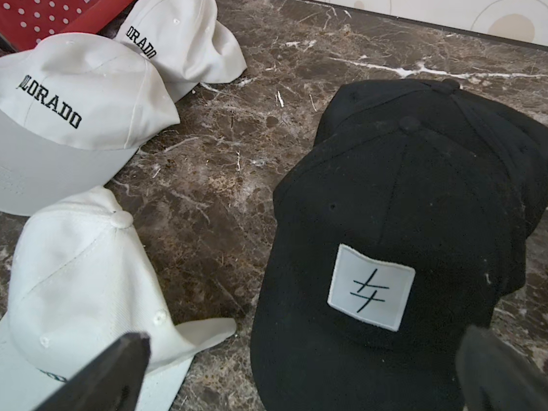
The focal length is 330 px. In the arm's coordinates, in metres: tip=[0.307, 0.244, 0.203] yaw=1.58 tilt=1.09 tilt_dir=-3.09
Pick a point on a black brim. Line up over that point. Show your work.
Black brim: pixel (354, 399)
Going straight down, the gripper lands at: (327, 388)
Offset right in the picture ≈ 0.018 m
Offset up in the picture ≈ -0.006 m
Picture right, in the arm's axes = (cos(yaw), sin(yaw)) = (cos(1.58), sin(1.58)) = (-0.009, 1.000)
Picture up, in the arm's axes = (-sin(yaw), cos(yaw)) = (-1.000, -0.009)
Move = offset right × picture right + offset up × picture up = 0.018 × (-0.009, 1.000) + (-0.006) × (-1.000, -0.009) = (0.006, 0.018) m
Goal = tip + move = (0.307, 0.244) + (0.006, 0.018) = (0.313, 0.262) m
Distance to move = √(0.006² + 0.018²) = 0.019 m
Already lined up (within 0.02 m)? 0.019 < 0.02, so yes
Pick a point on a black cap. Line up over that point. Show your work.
Black cap: pixel (393, 257)
Going straight down, the gripper lands at: (327, 388)
Offset right in the picture ≈ 0.045 m
Offset up in the picture ≈ 0.060 m
Picture right, in the arm's axes = (cos(yaw), sin(yaw)) = (cos(1.58), sin(1.58)) = (-0.009, 1.000)
Picture up, in the arm's axes = (-sin(yaw), cos(yaw)) = (-1.000, -0.009)
Move = offset right × picture right + offset up × picture up = 0.045 × (-0.009, 1.000) + 0.060 × (-1.000, -0.009) = (-0.060, 0.044) m
Goal = tip + move = (0.307, 0.244) + (-0.060, 0.044) = (0.247, 0.288) m
Distance to move = √((-0.060)² + 0.044²) = 0.074 m
Already lined up (within 0.02 m)? 0.074 ≥ 0.02, so no
